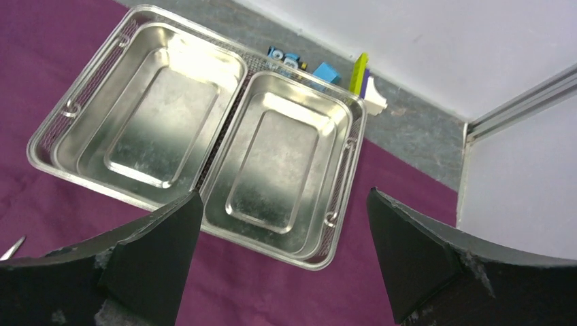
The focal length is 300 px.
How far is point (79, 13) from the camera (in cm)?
43.9
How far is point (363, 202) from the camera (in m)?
0.447
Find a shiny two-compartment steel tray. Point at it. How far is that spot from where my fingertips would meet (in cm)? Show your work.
Where the fingertips would meet: at (283, 197), depth ≈ 15.0 cm
Shiny two-compartment steel tray: at (183, 115), depth ≈ 41.6 cm
Ahead = object depth − fingertip depth = 41.6 − 15.0 = 26.6 cm
Right of the fingertips ≈ -14.5 cm
Down from the fingertips ≈ -8.5 cm
Total distance = √(ahead² + right² + down²) = √(26.6² + (-14.5)² + (-8.5)²) = 31.5 cm
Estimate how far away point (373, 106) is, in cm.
48.8
